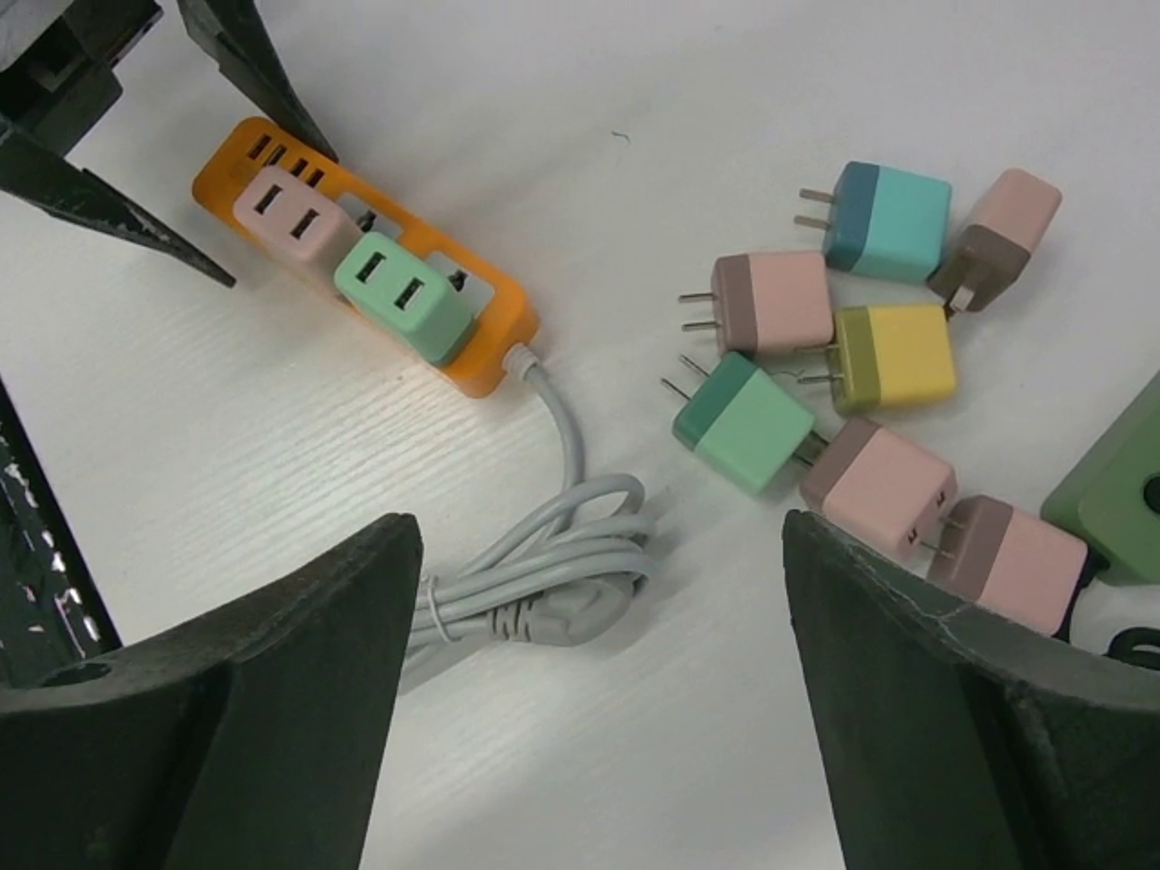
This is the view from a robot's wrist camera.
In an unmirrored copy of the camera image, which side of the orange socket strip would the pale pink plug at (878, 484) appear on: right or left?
Right.
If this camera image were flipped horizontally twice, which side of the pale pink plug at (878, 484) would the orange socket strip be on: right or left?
Left.
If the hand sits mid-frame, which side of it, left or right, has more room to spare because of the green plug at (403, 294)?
Right.
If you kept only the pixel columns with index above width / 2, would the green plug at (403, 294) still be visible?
No.
